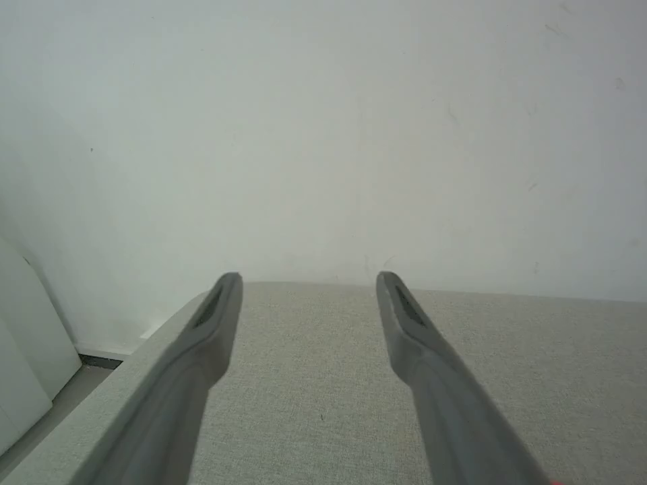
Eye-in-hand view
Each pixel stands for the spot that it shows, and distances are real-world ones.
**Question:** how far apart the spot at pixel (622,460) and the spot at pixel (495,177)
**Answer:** 14.5 inches

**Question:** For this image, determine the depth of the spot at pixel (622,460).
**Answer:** 8.4 inches

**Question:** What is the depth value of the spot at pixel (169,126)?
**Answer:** 22.4 inches

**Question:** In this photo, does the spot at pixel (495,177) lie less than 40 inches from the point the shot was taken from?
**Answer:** yep

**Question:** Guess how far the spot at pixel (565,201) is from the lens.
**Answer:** 18.7 inches

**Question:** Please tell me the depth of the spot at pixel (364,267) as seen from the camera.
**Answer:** 24.1 inches

